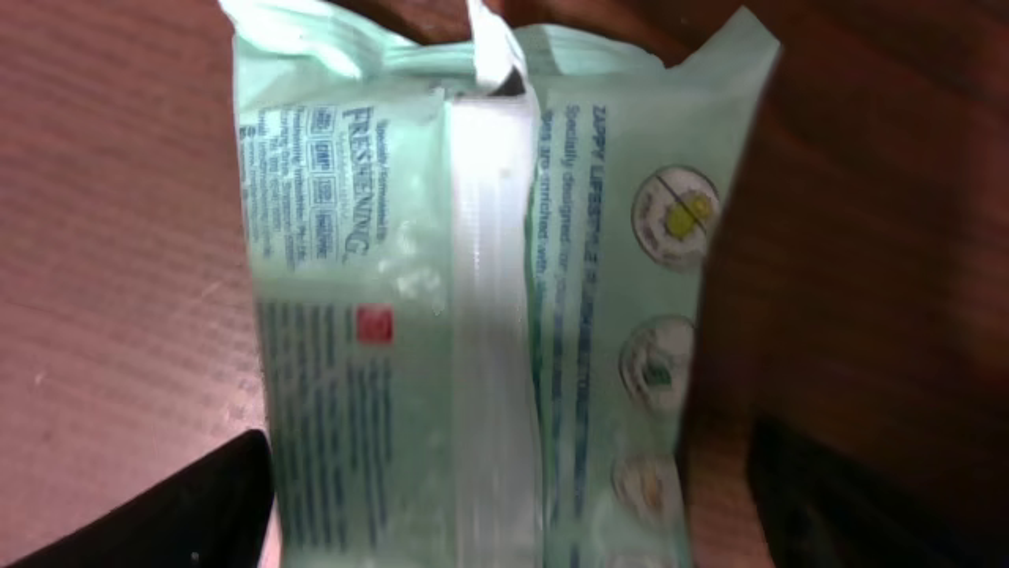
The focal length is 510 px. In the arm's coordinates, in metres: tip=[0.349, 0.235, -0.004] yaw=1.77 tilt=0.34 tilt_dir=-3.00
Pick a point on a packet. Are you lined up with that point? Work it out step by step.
Packet: pixel (642, 123)
Spot straight below the gripper: (498, 460)
Error right in the image ≈ 0.020 m
Error up in the image ≈ 0.059 m
Image right, in the arm's axes = (cos(yaw), sin(yaw)) = (cos(1.77), sin(1.77)) = (-0.198, 0.980)
Image up, in the arm's axes = (-sin(yaw), cos(yaw)) = (-0.980, -0.198)
Move = error right × image right + error up × image up = 0.020 × (-0.198, 0.980) + 0.059 × (-0.980, -0.198) = (-0.062, 0.008) m
Goal = tip + move = (0.349, 0.235) + (-0.062, 0.008) = (0.287, 0.243) m
Distance to move = √((-0.062)² + 0.008²) = 0.063 m
Lined up (within 0.02 m)? 0.063 ≥ 0.02, so no
